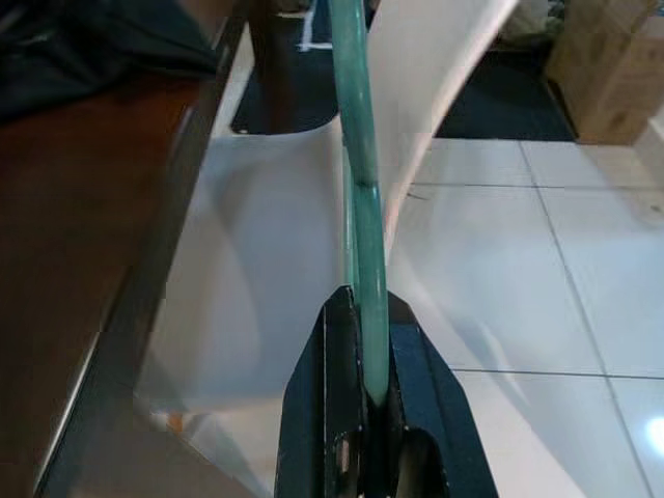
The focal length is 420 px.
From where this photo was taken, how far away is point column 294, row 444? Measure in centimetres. 6.5 cm.
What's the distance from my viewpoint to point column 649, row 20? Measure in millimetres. 1016 mm.
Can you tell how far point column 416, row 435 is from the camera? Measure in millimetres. 64 mm.
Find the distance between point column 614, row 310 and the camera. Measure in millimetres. 927 mm.
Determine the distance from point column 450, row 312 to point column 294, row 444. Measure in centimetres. 93.2 cm.
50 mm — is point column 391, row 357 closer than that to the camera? No.
